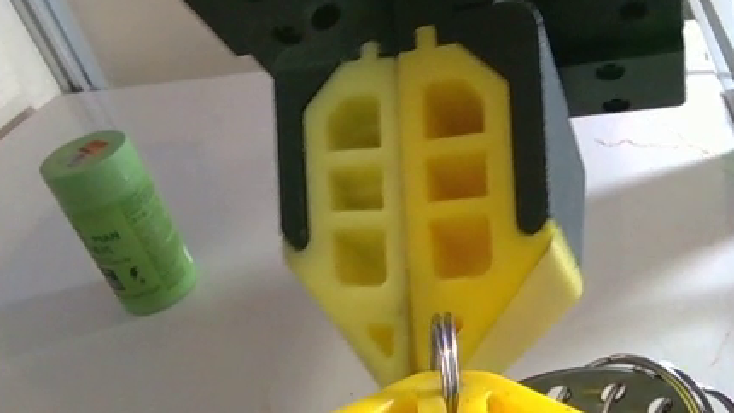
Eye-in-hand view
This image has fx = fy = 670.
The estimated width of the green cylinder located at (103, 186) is 48 mm.
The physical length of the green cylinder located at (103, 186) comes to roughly 113 mm.
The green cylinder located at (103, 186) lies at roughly 368 mm from the camera.
